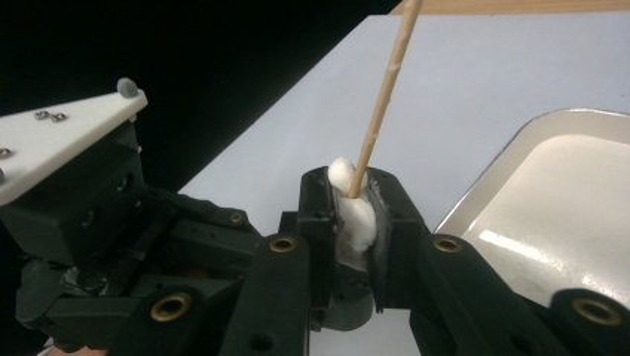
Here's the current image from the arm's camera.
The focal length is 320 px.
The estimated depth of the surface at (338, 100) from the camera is 15.5 in.
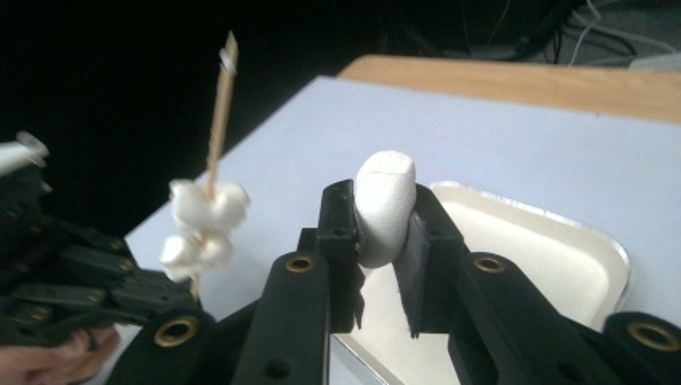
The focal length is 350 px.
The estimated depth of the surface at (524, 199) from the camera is 10.5 in.
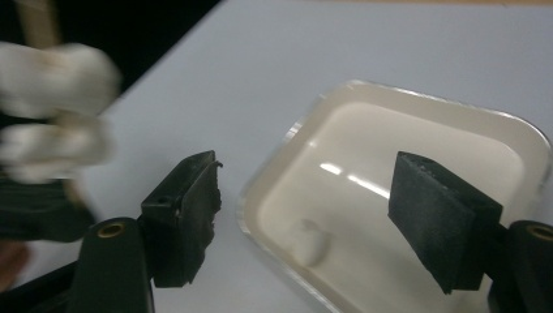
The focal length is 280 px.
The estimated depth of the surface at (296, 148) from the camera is 9.0 in.
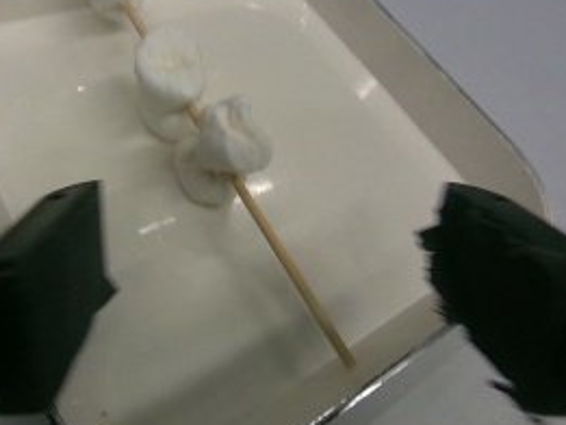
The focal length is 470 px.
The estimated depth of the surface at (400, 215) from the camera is 5.9 in.
